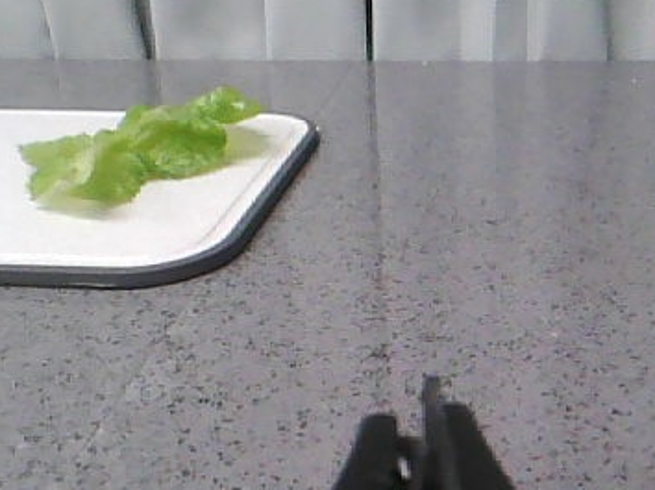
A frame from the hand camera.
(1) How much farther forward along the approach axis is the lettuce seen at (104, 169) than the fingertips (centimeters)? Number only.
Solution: 34.8
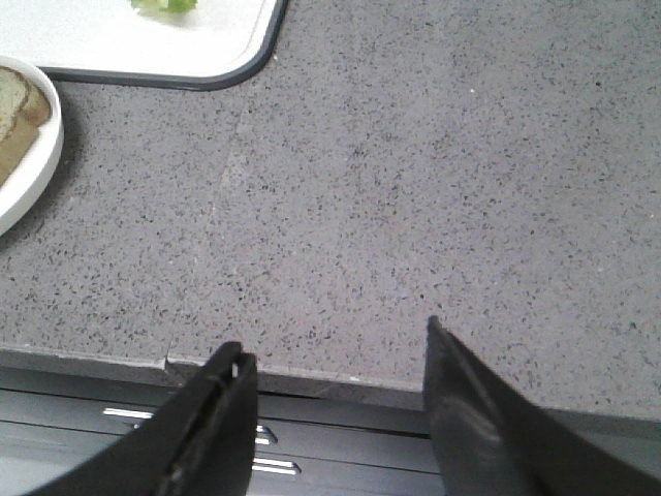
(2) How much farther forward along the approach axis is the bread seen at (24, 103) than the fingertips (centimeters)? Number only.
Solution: 24.3
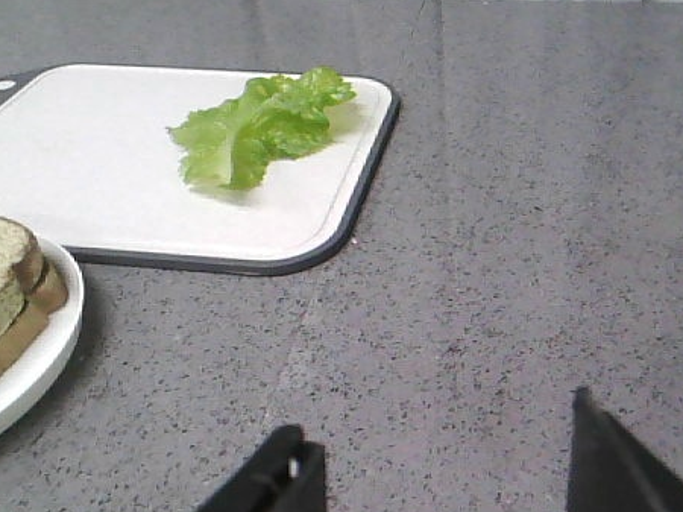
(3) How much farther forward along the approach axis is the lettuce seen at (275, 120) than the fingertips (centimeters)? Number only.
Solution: 42.9
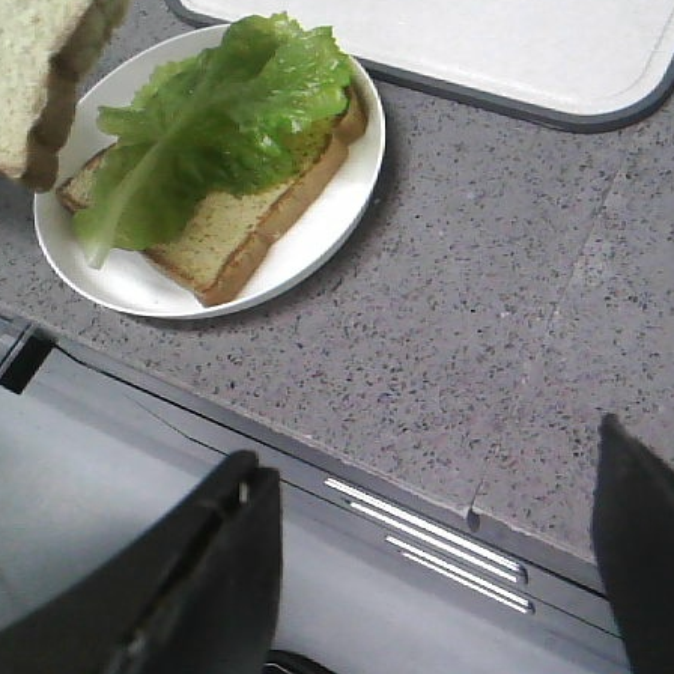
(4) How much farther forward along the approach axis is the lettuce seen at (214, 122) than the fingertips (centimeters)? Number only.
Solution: 25.9
